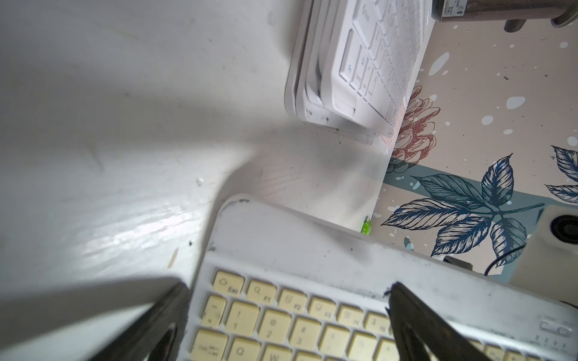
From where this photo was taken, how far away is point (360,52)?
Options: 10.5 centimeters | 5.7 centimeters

10.5 centimeters

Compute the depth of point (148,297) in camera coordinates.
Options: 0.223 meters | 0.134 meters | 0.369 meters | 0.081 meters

0.081 meters

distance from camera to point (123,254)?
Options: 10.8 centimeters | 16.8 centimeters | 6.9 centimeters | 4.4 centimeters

6.9 centimeters

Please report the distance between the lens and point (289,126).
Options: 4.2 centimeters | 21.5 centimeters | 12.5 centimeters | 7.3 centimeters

12.5 centimeters

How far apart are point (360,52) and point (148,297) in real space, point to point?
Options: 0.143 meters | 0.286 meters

0.143 meters

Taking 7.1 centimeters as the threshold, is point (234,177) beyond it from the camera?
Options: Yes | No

Yes

